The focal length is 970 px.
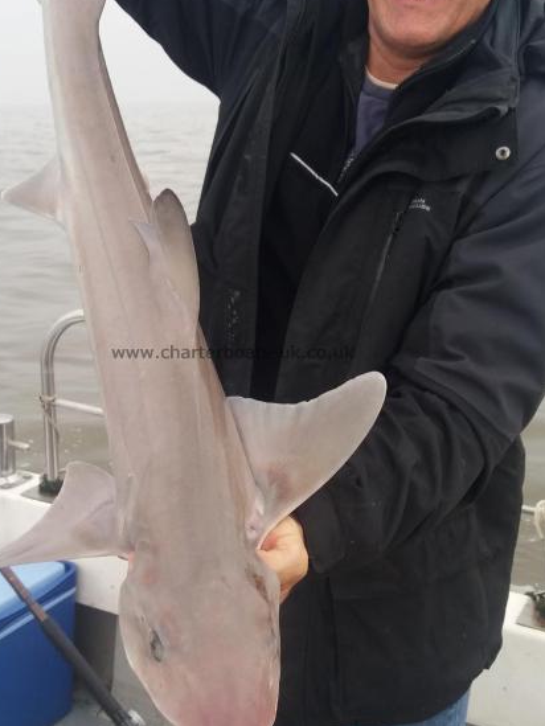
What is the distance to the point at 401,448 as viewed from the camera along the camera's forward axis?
1.50 m

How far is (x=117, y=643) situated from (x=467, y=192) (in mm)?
2490

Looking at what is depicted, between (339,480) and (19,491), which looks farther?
(19,491)

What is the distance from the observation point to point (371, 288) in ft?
5.86

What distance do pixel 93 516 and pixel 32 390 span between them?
8.05m

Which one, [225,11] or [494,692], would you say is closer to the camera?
[225,11]

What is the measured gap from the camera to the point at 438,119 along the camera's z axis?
5.52 feet

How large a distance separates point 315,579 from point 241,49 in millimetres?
1109

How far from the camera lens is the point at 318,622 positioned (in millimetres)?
1905

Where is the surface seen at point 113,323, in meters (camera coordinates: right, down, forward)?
(-0.25, -0.06, 1.50)

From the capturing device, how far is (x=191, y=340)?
1.50m

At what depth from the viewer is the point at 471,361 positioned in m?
1.59

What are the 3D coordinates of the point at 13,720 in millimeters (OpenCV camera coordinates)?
(-881, 1217, 3269)

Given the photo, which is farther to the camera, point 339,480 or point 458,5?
point 458,5

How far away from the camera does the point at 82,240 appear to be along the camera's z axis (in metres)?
1.57

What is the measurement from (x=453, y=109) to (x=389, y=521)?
2.39ft

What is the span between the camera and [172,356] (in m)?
1.46

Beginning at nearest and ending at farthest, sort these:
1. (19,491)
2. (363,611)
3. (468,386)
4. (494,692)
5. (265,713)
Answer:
(265,713) → (468,386) → (363,611) → (494,692) → (19,491)

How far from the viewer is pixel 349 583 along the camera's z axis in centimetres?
184

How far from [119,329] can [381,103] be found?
797 mm

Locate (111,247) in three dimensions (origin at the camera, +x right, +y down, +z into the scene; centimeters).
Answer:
(-26, -19, 155)

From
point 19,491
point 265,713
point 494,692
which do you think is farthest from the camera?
point 19,491

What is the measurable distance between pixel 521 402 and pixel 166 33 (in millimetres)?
1127
